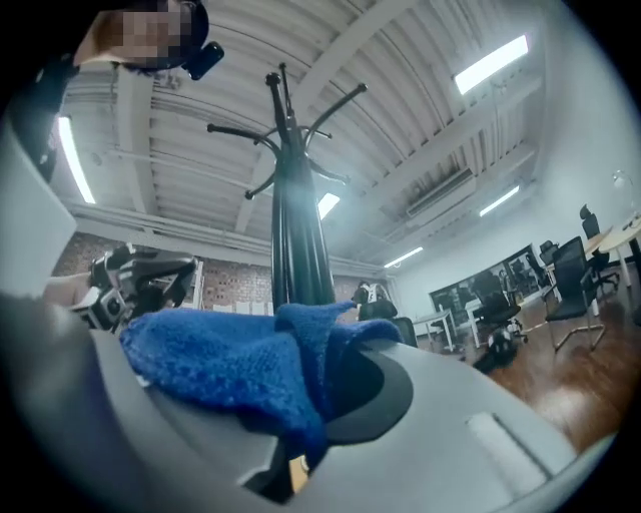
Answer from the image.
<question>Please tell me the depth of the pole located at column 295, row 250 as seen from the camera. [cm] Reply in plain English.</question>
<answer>The camera is separated from the pole located at column 295, row 250 by 14.4 cm.</answer>
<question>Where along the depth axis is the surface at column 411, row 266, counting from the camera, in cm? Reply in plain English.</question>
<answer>The estimated depth of the surface at column 411, row 266 from the camera is 472.8 cm.</answer>
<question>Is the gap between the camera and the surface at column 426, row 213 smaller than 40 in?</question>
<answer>No.</answer>
